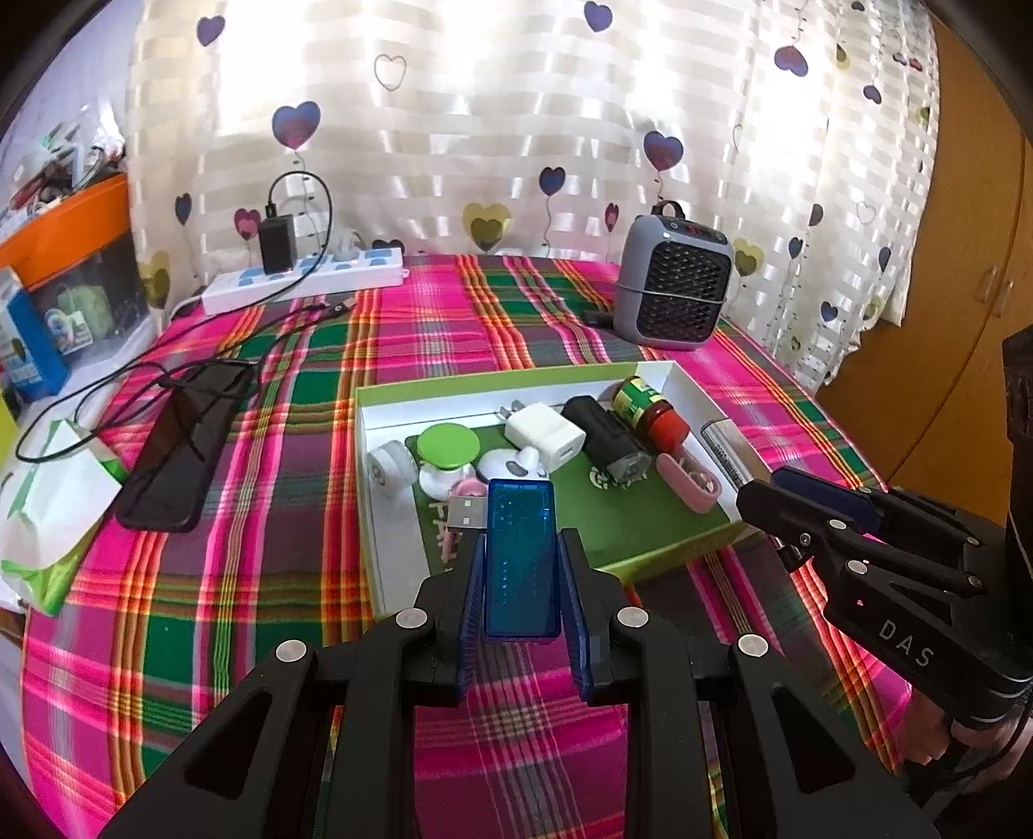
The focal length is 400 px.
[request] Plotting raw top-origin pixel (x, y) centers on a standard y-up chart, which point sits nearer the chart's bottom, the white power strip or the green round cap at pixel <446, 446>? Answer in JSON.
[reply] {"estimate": "the white power strip"}
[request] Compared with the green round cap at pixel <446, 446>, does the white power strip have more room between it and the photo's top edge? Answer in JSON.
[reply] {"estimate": "no"}
